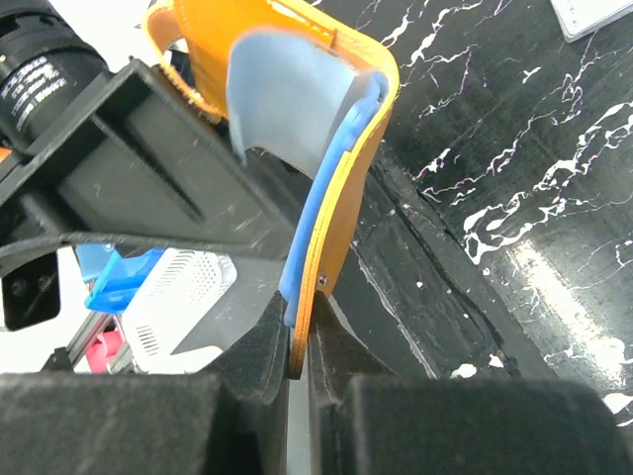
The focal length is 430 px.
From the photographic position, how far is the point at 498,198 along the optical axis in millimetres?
378

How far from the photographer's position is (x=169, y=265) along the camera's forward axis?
62.6cm

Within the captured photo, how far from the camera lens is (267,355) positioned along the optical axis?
0.282 ft

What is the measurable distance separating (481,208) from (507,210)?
2.3cm

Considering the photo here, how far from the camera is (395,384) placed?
33 millimetres

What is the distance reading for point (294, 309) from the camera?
0.12 metres

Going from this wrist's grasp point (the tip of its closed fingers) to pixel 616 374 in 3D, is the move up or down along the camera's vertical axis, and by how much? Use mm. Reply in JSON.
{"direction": "down", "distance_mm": 85}

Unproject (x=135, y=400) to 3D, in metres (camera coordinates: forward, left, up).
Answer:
(0.032, 0.014, -0.012)

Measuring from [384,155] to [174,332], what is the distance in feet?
1.45

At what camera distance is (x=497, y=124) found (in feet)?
1.23

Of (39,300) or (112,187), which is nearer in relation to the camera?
(112,187)

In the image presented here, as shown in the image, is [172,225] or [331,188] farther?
[172,225]

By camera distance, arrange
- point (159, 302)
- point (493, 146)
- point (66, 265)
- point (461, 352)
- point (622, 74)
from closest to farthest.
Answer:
1. point (622, 74)
2. point (493, 146)
3. point (461, 352)
4. point (159, 302)
5. point (66, 265)

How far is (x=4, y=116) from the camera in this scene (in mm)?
178

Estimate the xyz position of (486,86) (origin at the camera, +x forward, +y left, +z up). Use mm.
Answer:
(380, -149, 132)

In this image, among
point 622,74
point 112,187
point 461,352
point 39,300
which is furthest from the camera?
point 461,352

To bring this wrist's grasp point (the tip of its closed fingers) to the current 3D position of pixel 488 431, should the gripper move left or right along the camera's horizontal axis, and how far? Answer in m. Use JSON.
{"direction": "right", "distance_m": 0.018}

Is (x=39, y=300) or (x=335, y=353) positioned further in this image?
(x=39, y=300)

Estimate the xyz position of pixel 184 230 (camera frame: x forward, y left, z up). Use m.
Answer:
(0.151, 0.047, 0.003)

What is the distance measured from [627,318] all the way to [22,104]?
0.41 metres

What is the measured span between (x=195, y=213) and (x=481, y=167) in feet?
1.01

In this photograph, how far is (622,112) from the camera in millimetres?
323

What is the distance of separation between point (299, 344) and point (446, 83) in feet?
1.18

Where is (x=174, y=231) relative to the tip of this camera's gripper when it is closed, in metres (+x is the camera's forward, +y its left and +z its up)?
(0.003, 0.045, 0.023)

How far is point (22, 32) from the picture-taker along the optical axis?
0.18 metres

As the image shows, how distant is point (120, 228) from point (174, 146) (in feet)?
0.12

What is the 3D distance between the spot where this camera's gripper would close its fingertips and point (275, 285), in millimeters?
399
